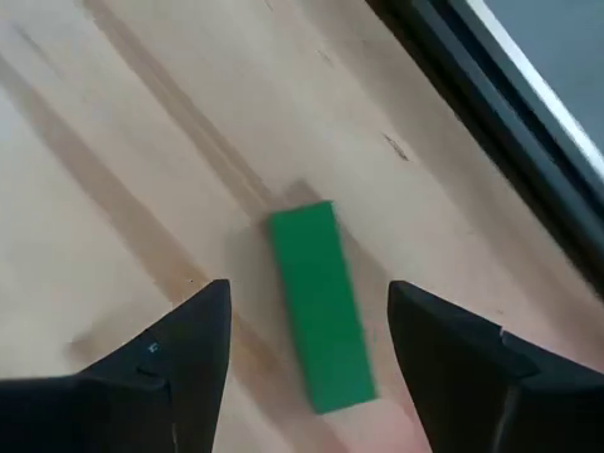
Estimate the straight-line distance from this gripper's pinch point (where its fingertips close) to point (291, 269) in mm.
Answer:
40

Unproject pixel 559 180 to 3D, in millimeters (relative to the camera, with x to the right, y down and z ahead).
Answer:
(105, -19, 172)

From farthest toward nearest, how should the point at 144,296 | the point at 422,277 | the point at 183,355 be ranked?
1. the point at 422,277
2. the point at 144,296
3. the point at 183,355

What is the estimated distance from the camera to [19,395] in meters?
0.034

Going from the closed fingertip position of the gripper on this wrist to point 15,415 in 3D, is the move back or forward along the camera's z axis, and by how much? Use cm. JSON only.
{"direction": "back", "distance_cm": 7.5}

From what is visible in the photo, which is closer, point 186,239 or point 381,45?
point 186,239

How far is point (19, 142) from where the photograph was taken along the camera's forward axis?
0.148 meters

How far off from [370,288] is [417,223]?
34 mm

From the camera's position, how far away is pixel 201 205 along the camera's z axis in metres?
0.158

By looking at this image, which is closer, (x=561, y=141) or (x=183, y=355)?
(x=183, y=355)

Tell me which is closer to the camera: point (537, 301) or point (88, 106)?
point (88, 106)

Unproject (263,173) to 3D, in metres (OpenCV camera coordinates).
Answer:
(-0.016, -0.021, 0.163)

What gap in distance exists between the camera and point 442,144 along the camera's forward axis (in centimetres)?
17.8

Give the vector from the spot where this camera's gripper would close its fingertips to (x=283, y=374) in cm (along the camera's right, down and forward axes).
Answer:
(-1.2, 3.9, 4.9)

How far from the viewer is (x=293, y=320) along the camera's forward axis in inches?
5.87

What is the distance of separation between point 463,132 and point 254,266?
0.107 m

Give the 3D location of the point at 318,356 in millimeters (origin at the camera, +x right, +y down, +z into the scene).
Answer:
(6, 47, 149)

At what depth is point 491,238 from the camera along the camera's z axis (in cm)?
17.9

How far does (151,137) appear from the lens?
0.514 ft

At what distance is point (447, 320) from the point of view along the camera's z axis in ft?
0.270

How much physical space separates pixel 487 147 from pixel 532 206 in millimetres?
33

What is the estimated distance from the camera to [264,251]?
0.529ft

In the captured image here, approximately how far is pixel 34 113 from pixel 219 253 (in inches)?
3.48

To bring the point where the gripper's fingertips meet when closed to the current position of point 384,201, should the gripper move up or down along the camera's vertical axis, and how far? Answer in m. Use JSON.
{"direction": "up", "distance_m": 0.029}

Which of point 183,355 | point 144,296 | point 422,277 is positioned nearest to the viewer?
point 183,355

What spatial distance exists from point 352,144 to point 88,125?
105 millimetres

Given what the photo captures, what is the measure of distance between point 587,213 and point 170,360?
182 millimetres
